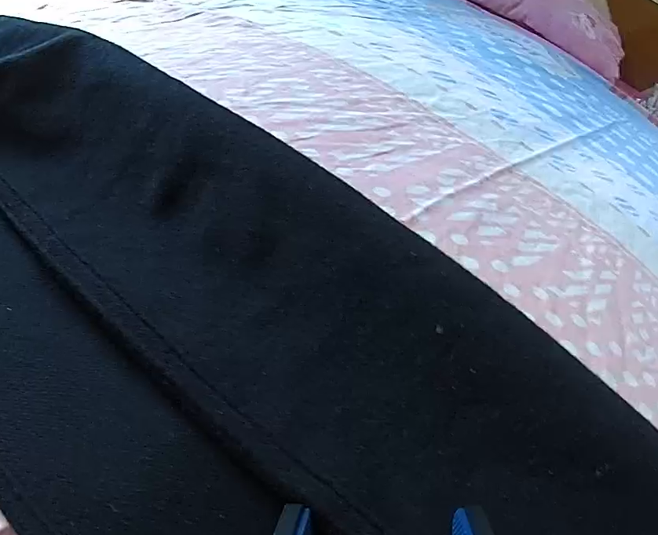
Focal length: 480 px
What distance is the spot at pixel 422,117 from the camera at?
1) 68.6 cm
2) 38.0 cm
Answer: 2)
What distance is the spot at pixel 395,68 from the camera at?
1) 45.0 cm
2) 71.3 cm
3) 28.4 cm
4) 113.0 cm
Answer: 1)
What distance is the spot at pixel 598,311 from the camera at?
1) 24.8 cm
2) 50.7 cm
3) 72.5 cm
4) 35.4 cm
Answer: 1)
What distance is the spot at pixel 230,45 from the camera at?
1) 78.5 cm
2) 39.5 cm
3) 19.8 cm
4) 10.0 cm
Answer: 2)
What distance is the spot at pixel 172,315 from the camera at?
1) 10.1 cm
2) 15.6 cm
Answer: 2)
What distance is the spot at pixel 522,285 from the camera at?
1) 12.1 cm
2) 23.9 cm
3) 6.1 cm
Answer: 2)
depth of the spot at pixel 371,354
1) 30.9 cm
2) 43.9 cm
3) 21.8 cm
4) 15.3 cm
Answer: 4)
